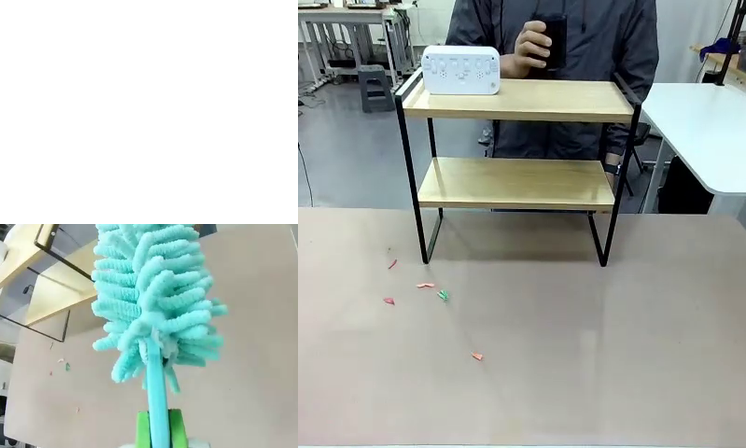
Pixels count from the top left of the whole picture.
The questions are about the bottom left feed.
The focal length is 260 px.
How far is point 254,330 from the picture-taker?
52.2 cm

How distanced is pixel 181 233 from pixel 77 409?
0.81 m

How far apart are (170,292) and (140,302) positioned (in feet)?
0.06

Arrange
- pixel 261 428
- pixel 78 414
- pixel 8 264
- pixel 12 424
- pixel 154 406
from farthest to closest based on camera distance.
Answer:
1. pixel 12 424
2. pixel 78 414
3. pixel 8 264
4. pixel 261 428
5. pixel 154 406

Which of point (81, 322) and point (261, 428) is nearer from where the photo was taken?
point (261, 428)

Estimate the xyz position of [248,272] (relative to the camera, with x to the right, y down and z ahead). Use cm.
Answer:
(22.9, -14.8, 57.1)

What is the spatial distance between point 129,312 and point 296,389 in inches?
15.99

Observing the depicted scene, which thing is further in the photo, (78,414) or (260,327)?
(78,414)

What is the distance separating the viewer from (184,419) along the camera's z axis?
570 millimetres

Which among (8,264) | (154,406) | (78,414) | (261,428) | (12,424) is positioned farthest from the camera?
(12,424)

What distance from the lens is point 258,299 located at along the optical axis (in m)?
0.54

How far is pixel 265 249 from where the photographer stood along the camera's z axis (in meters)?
0.56

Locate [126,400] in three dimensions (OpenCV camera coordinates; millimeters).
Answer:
(-61, 177, 712)

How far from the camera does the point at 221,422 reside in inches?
19.99

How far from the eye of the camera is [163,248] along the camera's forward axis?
6.07 inches

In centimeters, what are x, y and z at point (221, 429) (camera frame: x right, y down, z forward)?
(14.9, 19.0, 50.3)

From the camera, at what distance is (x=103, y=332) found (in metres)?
0.89

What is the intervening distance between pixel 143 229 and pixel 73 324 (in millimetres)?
950

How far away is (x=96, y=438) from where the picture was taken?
752 millimetres

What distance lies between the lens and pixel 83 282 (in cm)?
71.4

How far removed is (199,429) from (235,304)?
289 mm

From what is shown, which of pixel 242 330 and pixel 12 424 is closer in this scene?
pixel 242 330

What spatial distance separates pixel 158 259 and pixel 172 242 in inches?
0.77
